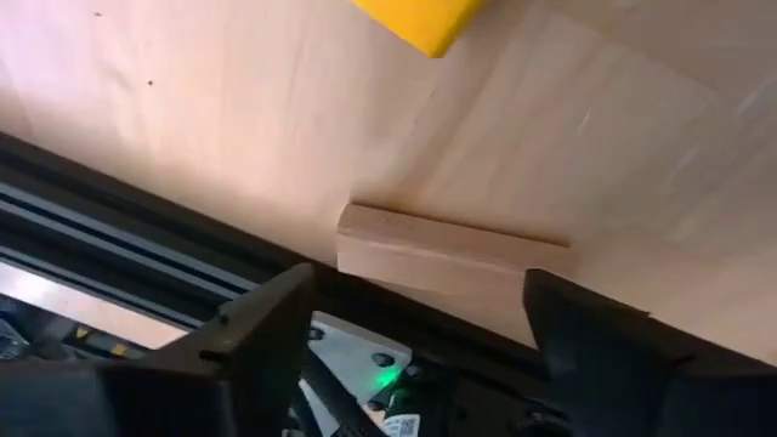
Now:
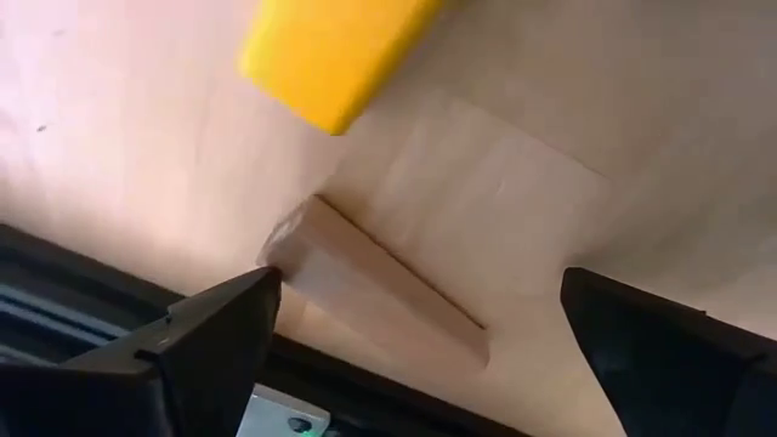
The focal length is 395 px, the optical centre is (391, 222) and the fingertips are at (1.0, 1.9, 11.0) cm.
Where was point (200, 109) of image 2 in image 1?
[294, 52]
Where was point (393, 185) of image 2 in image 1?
[476, 122]
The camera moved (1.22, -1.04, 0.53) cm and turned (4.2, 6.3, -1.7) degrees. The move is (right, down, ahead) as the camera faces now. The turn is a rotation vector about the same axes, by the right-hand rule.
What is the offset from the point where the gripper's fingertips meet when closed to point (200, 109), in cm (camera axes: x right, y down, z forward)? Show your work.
Same point in image 1: (294, 52)
Lens distortion: small
With the camera's turn undone = (294, 52) rotated by (-4.2, -6.3, 1.7) degrees = (255, 77)
Parallax in x = 255 - 200 = 55 px
Pixels from centre = 255 - 391 = -136 px
Depth = (focal length · move right - pixels from centre · move ahead) / parallax = (395 · 1.22 - (-136) · 0.53) / 55 = (481.9 - (-72.08)) / 55 = 553.98 / 55 = 10.1 cm
Right of the camera = (x - centre x) · depth / focal length = (200 - 391) · 10.1 / 395 = -4.9 cm
Down from the camera = (y - centre y) · depth / focal length = (109 - 222) · 10.1 / 395 = -2.9 cm
From the fingertips = (right, down, depth) - fingertips = (-4.9, -2.9, 10.1) - (1.0, 1.9, 11.0) = (-5.9, -4.8, -0.9) cm
Between the fingers? no
